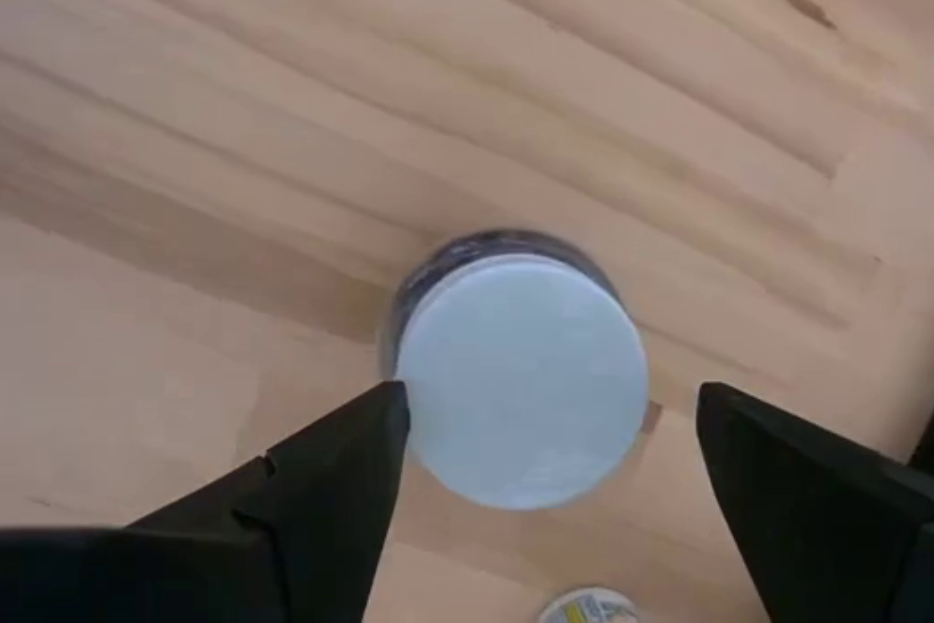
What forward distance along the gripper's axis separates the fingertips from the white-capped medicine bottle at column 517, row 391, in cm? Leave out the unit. 0.6
